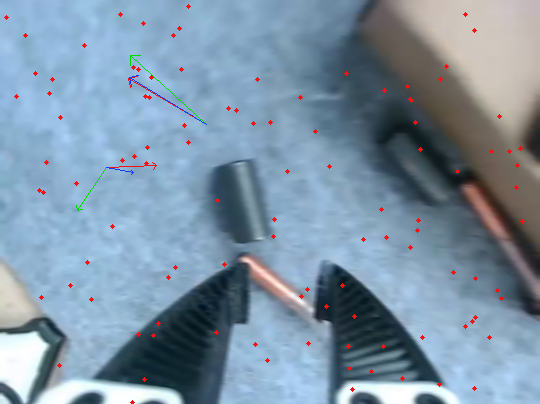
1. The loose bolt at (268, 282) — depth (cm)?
17.0
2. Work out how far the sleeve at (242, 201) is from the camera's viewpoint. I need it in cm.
15.8
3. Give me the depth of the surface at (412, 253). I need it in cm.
17.5
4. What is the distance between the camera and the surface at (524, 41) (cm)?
16.1
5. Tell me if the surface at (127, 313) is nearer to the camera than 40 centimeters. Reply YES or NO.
YES.
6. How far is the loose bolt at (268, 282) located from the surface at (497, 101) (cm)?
12.7
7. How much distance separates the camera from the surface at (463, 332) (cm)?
18.1
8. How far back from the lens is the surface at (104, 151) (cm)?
17.0
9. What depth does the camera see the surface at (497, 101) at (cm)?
16.4
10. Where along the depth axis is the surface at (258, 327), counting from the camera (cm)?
18.1
